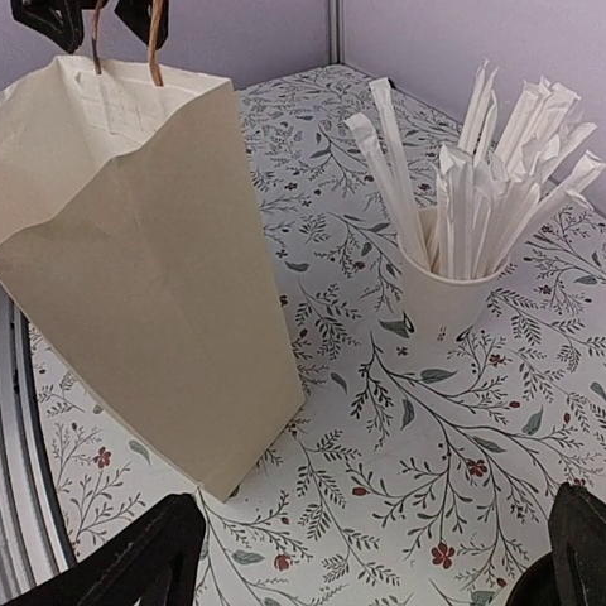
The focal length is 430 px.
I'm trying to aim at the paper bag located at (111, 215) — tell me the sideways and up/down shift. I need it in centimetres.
8.6 cm to the left and 6.0 cm up, then it's aligned.
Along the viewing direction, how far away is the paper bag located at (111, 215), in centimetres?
Estimated at 12.4 cm.
